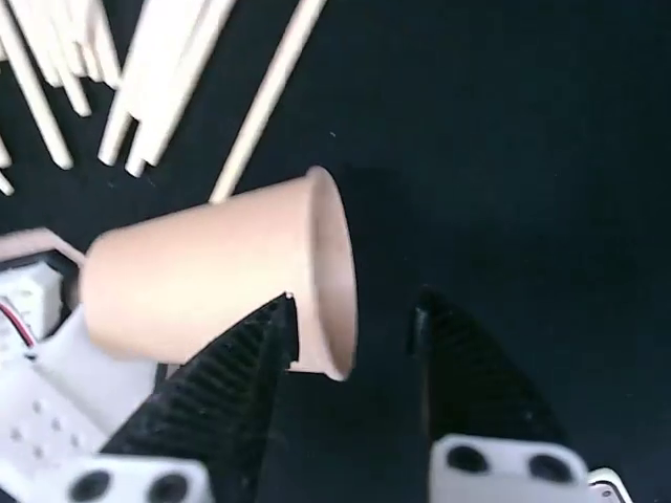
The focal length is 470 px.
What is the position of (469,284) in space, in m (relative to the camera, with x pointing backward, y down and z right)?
(-0.226, 0.019, 0.066)

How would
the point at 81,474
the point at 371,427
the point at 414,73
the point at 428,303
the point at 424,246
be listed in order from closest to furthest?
the point at 81,474, the point at 428,303, the point at 414,73, the point at 424,246, the point at 371,427

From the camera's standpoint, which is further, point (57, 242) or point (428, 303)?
point (57, 242)

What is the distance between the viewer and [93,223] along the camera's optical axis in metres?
0.208

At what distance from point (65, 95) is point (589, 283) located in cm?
23.9

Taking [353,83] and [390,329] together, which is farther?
[390,329]

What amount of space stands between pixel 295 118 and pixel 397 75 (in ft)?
0.140

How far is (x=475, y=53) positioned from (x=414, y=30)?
0.025 meters

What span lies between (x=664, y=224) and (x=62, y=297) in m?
0.277

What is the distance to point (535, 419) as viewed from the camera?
0.087 meters

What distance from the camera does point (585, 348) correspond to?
0.243 meters

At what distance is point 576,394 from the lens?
25.8 cm

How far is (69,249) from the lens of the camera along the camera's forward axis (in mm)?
215

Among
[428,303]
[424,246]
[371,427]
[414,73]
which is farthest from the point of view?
[371,427]

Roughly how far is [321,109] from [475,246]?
0.093 metres

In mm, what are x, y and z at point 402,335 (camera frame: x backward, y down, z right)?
(-238, 46, 36)

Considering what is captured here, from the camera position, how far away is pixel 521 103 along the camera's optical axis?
186mm

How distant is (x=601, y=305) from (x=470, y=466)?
18.7 centimetres

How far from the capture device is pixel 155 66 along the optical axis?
6.90 inches

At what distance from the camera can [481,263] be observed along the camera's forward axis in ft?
0.723

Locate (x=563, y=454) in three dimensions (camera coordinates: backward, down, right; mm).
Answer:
(-80, 35, 39)

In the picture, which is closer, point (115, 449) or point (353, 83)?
point (115, 449)

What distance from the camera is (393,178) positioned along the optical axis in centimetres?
20.0
